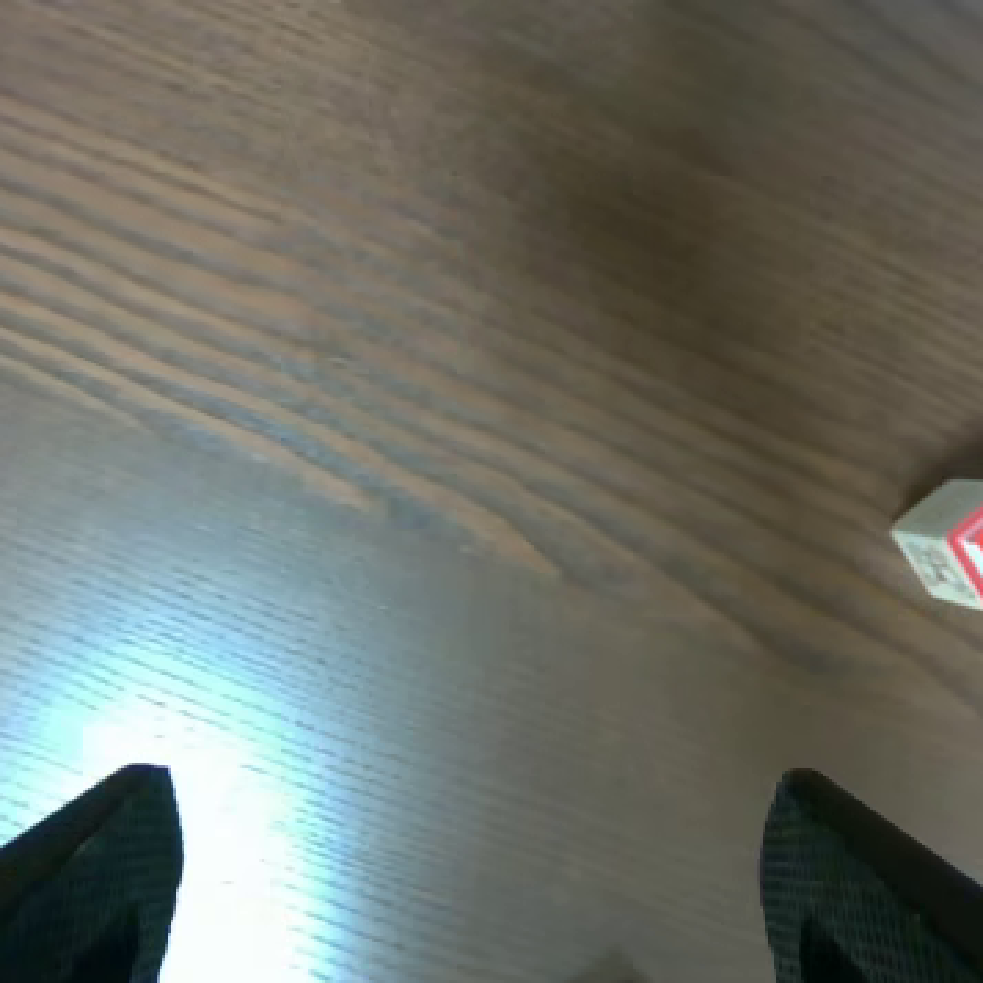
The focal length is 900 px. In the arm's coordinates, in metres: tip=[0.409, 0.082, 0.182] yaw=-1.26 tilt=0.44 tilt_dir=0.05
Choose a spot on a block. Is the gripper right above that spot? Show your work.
Block: pixel (973, 538)
Going straight down, the gripper lands at: (389, 579)
Error right in the image ~ 0.178 m
Error up in the image ~ 0.016 m
Image right, in the arm's axes = (cos(yaw), sin(yaw)) = (cos(-1.26), sin(-1.26)) = (0.306, -0.952)
Image up, in the arm's axes = (-sin(yaw), cos(yaw)) = (0.952, 0.306)
Move = error right * image right + error up * image up = 0.178 * (0.306, -0.952) + 0.016 * (0.952, 0.306) = (0.070, -0.165) m
Goal = tip + move = (0.409, 0.082) + (0.070, -0.165) = (0.479, -0.083) m
Distance to move = sqrt(0.070**2 + (-0.165)**2) = 0.179 m
Lined up (within 0.02 m)? 0.179 >= 0.02, so no
